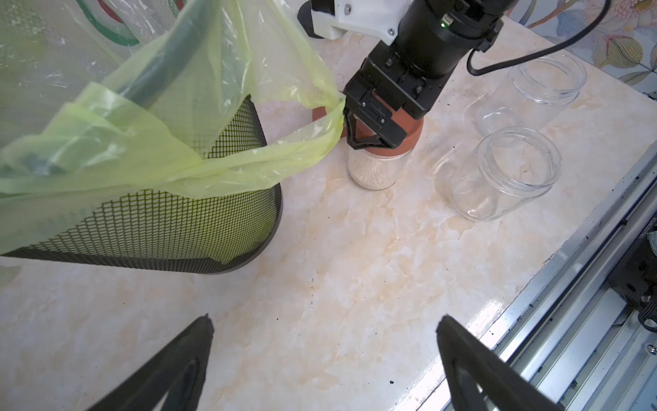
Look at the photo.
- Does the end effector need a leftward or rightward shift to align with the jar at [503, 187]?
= right
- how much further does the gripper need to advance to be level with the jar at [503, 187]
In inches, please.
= 6.8
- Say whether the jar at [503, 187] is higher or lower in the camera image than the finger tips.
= higher
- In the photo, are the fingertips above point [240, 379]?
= yes
